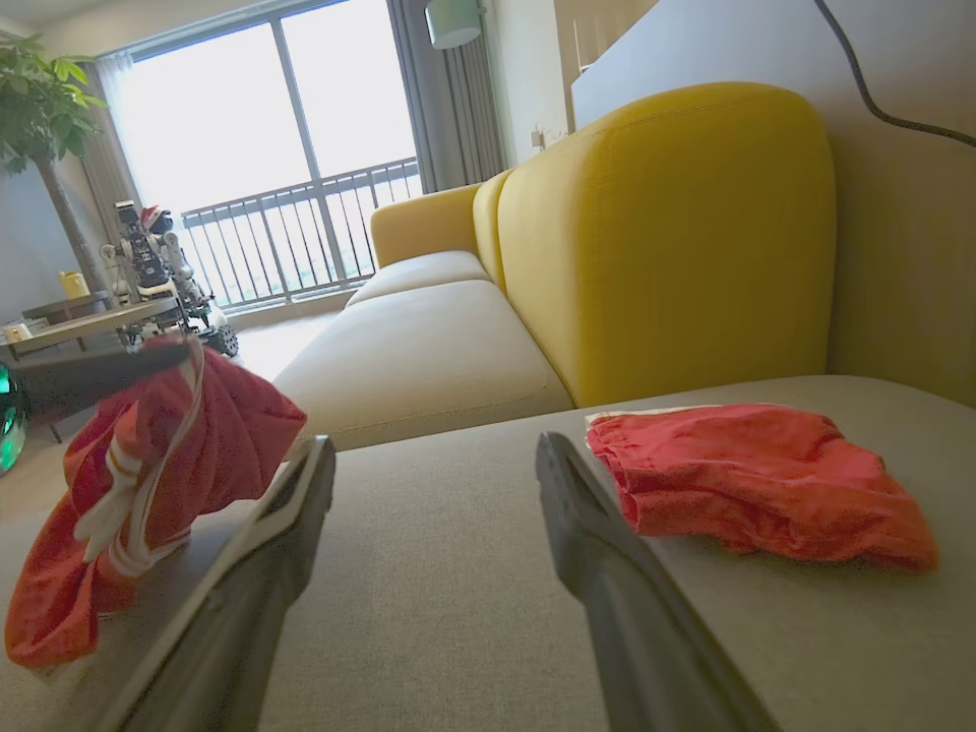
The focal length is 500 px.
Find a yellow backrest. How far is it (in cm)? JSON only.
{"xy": [661, 234], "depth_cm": 58.5}
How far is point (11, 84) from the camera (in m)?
2.649
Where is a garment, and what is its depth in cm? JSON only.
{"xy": [153, 459], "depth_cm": 30.3}
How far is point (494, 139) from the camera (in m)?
3.476
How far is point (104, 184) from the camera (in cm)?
351.5
